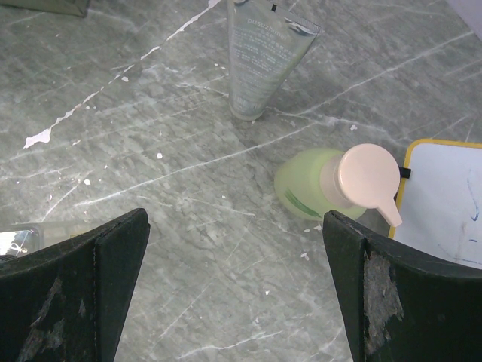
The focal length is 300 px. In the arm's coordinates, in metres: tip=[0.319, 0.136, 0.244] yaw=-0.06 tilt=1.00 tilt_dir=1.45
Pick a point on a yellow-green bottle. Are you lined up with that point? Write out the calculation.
Yellow-green bottle: at (321, 180)
Going straight down, the gripper lands at: (227, 212)
Offset right in the picture ≈ 0.076 m
Offset up in the picture ≈ 0.027 m
Picture right, in the arm's axes = (cos(yaw), sin(yaw)) = (cos(-0.06), sin(-0.06)) = (0.998, -0.060)
Picture up, in the arm's axes = (-sin(yaw), cos(yaw)) = (0.060, 0.998)
Move = offset right × picture right + offset up × picture up = 0.076 × (0.998, -0.060) + 0.027 × (0.060, 0.998) = (0.077, 0.022) m
Goal = tip + move = (0.319, 0.136) + (0.077, 0.022) = (0.396, 0.158) m
Length of the move = √(0.077² + 0.022²) = 0.080 m
Lined up (within 0.02 m)? 0.080 ≥ 0.02, so no
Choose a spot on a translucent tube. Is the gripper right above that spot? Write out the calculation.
Translucent tube: at (269, 38)
Going straight down, the gripper lands at: (227, 212)
Offset right in the picture ≈ 0.028 m
Offset up in the picture ≈ 0.137 m
Picture right, in the arm's axes = (cos(yaw), sin(yaw)) = (cos(-0.06), sin(-0.06)) = (0.998, -0.060)
Picture up, in the arm's axes = (-sin(yaw), cos(yaw)) = (0.060, 0.998)
Move = offset right × picture right + offset up × picture up = 0.028 × (0.998, -0.060) + 0.137 × (0.060, 0.998) = (0.036, 0.135) m
Goal = tip + move = (0.319, 0.136) + (0.036, 0.135) = (0.355, 0.271) m
Length of the move = √(0.036² + 0.135²) = 0.140 m
Lined up (within 0.02 m)? 0.140 ≥ 0.02, so no
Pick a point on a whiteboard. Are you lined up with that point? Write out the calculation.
Whiteboard: at (439, 201)
Going straight down, the gripper lands at: (227, 212)
Offset right in the picture ≈ 0.257 m
Offset up in the picture ≈ 0.013 m
Picture right, in the arm's axes = (cos(yaw), sin(yaw)) = (cos(-0.06), sin(-0.06)) = (0.998, -0.060)
Picture up, in the arm's axes = (-sin(yaw), cos(yaw)) = (0.060, 0.998)
Move = offset right × picture right + offset up × picture up = 0.257 × (0.998, -0.060) + 0.013 × (0.060, 0.998) = (0.257, -0.002) m
Goal = tip + move = (0.319, 0.136) + (0.257, -0.002) = (0.576, 0.134) m
Length of the move = √(0.257² + (-0.002)²) = 0.257 m
Lined up (within 0.02 m)? 0.257 ≥ 0.02, so no
